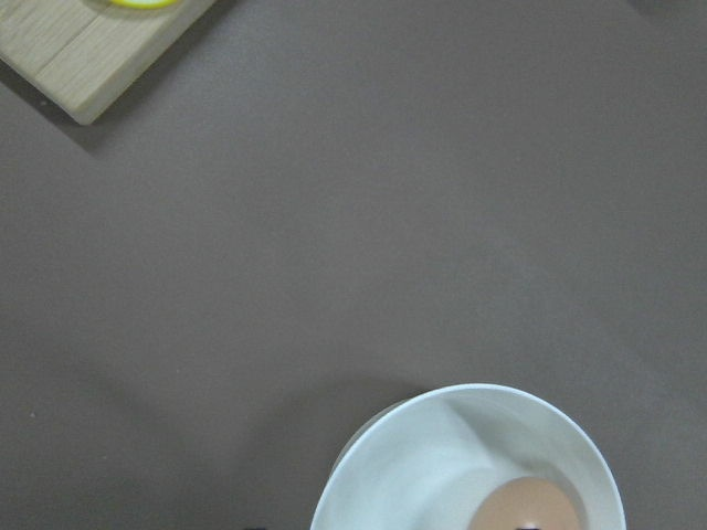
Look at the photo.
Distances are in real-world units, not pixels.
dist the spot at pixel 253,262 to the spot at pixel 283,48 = 3.8 inches.
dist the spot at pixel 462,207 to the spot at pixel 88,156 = 6.4 inches.
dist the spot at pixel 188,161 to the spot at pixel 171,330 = 2.8 inches.
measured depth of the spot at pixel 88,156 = 8.2 inches.
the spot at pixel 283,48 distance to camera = 9.0 inches.
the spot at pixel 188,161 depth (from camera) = 8.5 inches.
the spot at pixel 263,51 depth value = 8.9 inches.
